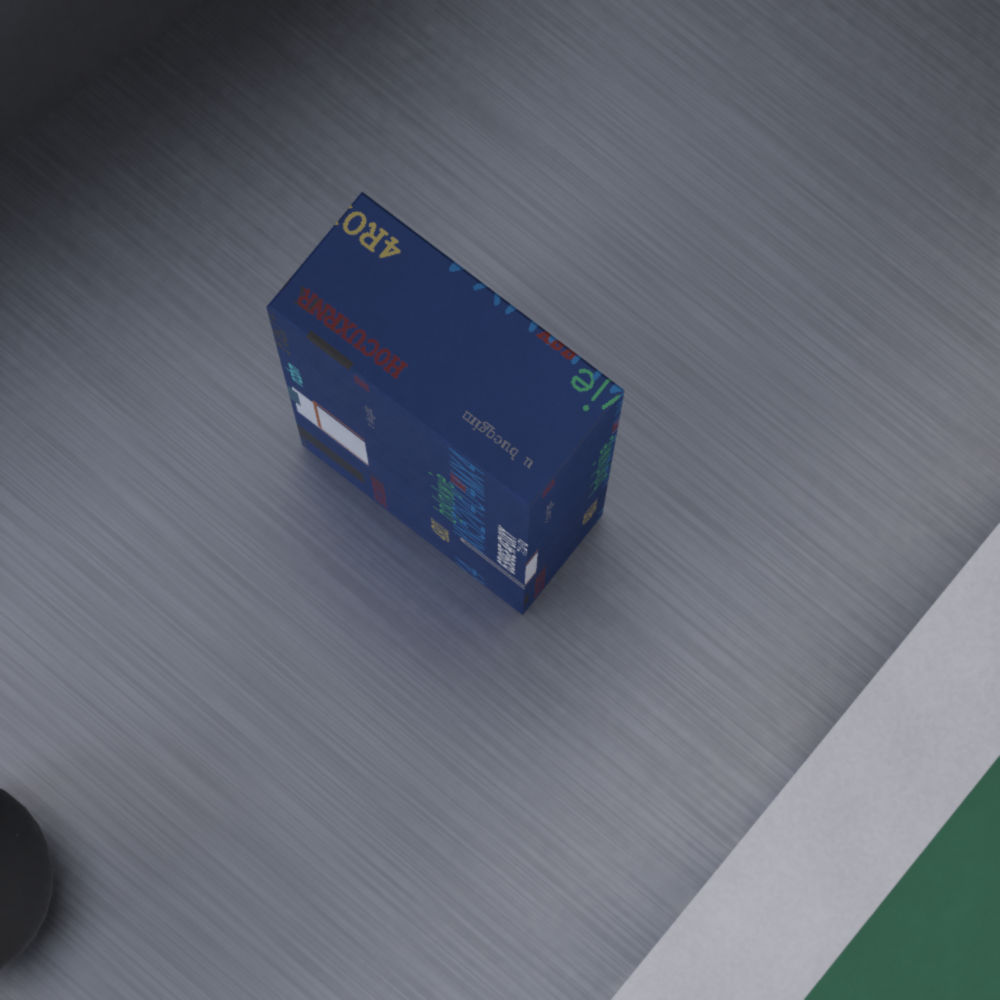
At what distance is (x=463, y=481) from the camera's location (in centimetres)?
80.0

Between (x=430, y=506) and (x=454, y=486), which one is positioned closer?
(x=454, y=486)

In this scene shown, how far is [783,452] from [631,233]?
0.272 feet

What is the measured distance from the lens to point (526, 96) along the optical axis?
95.7 centimetres

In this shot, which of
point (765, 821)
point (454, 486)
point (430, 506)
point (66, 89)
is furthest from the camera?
point (66, 89)

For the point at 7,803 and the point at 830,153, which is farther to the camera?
the point at 830,153

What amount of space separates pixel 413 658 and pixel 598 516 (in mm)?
70

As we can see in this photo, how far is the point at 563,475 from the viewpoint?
0.78 m

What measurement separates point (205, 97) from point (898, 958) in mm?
838

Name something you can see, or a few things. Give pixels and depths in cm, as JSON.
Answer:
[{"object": "box", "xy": [445, 402], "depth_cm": 77.5}]

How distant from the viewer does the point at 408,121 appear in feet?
3.13

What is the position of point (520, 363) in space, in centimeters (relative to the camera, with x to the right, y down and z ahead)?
(0.5, -3.5, 77.7)

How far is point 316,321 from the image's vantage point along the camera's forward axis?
0.78 m

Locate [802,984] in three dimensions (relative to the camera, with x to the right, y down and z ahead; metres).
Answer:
(0.041, 0.066, 0.416)

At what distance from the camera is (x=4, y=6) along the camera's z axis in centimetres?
86.6

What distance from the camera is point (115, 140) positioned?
3.127 ft

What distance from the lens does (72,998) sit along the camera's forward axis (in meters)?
0.90

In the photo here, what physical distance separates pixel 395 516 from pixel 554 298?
0.08 metres
